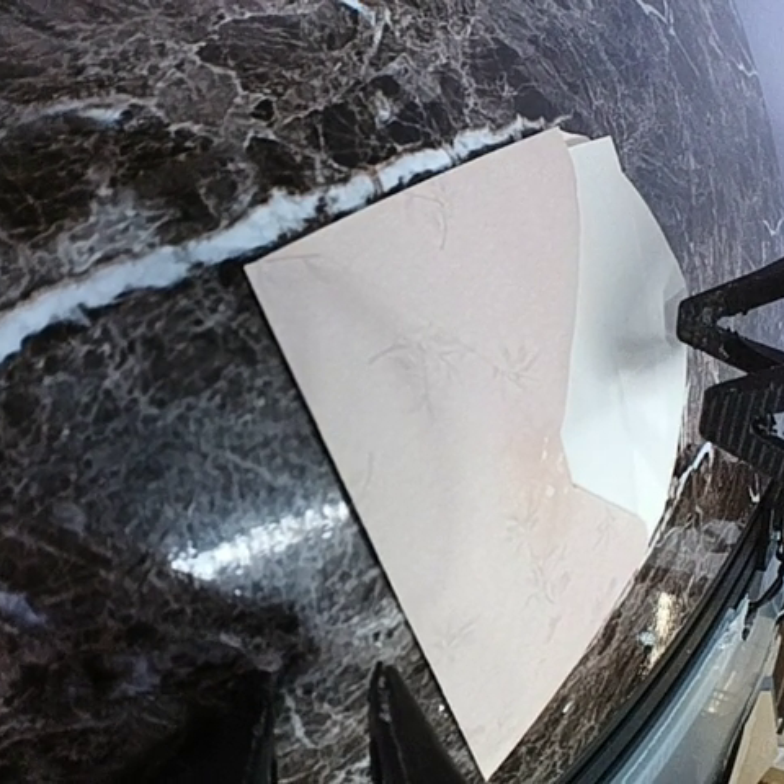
State the distance between the gripper fingertips and the cream envelope at column 420, row 314. In cm, please.
About 7.5 centimetres.

